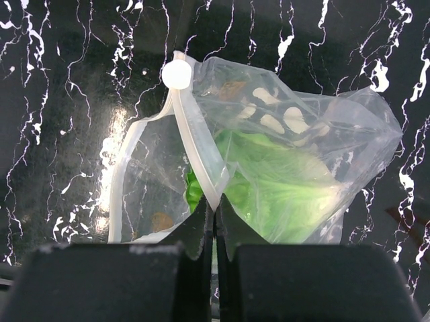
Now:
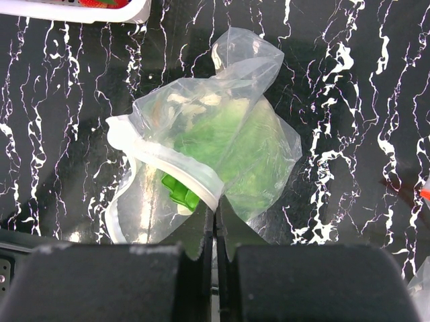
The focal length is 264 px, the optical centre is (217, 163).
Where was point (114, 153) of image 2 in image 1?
[91, 165]
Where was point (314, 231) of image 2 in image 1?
hidden
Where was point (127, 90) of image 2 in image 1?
[112, 86]
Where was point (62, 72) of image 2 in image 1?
[18, 50]
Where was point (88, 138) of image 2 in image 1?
[55, 143]
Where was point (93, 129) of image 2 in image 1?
[62, 132]
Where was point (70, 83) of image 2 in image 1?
[30, 67]
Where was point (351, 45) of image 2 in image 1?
[389, 64]
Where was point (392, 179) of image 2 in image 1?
[406, 215]
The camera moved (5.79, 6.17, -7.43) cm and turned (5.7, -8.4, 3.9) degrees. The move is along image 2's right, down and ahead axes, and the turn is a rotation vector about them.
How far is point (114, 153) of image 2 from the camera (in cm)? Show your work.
Same point in image 1: (91, 165)
Lens distortion: small
Corrected for the turn = (91, 165) rotated by (-5.7, 8.4, -3.9) degrees = (136, 197)
Parallax in y = 197 - 153 = 44 px
Pixels from centre = 197 - 163 = 34 px
Depth = (focal length * move down - pixels from centre * move ahead) / parallax = (264 * 6.17 - 34 * (-7.43)) / 44 = (1628.88 - (-252.62)) / 44 = 1881.5 / 44 = 42.8 cm
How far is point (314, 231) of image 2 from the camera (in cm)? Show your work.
Same point in image 1: hidden, so can't triangulate
Depth by eye ~ 40.1 cm
